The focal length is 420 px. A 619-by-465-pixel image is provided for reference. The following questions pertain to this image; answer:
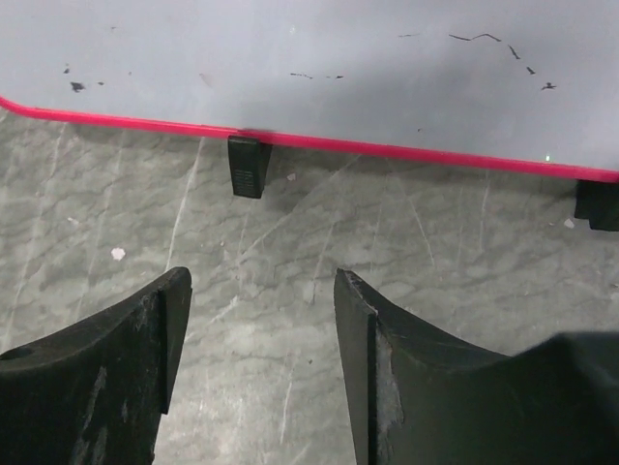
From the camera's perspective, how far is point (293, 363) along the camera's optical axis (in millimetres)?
210

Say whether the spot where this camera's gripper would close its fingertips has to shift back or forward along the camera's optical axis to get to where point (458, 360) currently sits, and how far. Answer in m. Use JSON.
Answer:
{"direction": "back", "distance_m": 0.075}

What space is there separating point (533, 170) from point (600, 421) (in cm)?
16.0

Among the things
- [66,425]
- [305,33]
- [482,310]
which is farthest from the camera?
[482,310]

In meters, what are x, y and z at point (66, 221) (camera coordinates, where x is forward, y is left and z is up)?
(0.211, 0.128, 0.006)

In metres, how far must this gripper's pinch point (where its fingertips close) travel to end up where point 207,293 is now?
0.07

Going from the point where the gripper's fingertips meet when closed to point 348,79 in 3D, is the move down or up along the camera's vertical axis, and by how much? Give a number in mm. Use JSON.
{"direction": "up", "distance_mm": 74}

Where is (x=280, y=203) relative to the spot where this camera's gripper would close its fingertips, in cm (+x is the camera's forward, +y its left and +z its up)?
(6.1, -0.2, 3.2)

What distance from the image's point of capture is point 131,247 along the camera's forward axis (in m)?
0.21

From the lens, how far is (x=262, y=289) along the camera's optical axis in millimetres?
210

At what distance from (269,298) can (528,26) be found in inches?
5.96

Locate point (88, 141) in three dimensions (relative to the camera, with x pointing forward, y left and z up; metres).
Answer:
(0.210, 0.116, 0.047)

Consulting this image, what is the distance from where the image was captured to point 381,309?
4.49 inches

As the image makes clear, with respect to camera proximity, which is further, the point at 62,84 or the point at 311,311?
the point at 311,311

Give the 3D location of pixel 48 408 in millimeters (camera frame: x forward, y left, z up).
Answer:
(67, 44, -30)

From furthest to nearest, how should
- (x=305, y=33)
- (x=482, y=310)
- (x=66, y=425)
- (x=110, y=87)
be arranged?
(x=482, y=310)
(x=110, y=87)
(x=305, y=33)
(x=66, y=425)

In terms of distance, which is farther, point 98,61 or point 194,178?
point 194,178

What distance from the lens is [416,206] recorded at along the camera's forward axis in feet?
0.69

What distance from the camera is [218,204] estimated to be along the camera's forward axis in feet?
0.69

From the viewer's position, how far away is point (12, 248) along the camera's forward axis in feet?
0.69

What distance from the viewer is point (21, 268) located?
0.693 ft

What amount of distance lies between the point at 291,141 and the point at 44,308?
0.16m

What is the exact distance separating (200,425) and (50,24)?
0.627 feet

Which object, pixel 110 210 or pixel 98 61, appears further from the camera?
pixel 110 210

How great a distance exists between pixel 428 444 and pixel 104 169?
0.655 ft

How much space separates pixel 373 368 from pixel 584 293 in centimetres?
15.2

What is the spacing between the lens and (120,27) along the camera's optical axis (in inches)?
5.73
